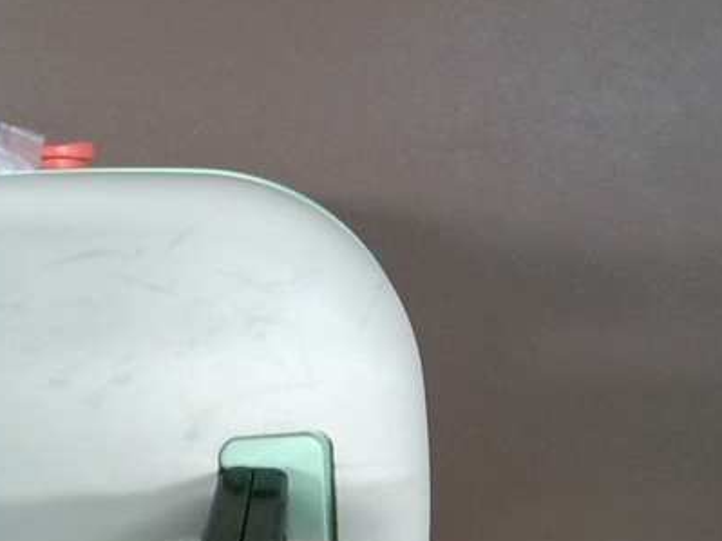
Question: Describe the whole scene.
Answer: A smooth, off-white appliance-like object with a pale green part on it sits on a plain brown surface. Black gripper fingers reach in at the bottom edge, over the green part. A small red item and some clear plastic show at the left edge.

Question: What depth does the camera see the spot at pixel (288, 420) at?
Answer: Estimated at 15.2 cm.

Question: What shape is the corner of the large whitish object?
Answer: Broadly rounded

Question: Distance from camera: which is greater, the spot at pixel (380, 163) or the spot at pixel (330, 460)?
Answer: The spot at pixel (380, 163) is further.

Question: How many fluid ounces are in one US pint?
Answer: 16 US fluid ounces

Question: The cooker lid at (60, 359) is how far from the camera?
Answer: The depth is 14.5 cm.

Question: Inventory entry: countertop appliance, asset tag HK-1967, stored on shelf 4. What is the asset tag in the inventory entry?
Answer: The asset tag is HK-1967.

Question: distance camera the pale green button at (290, 469)
Answer: Approximately 15.1 cm.

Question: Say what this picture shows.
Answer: A close view from above of a whitish, round-cornered object on a brown surface, with black gripper fingers over its pale green part.

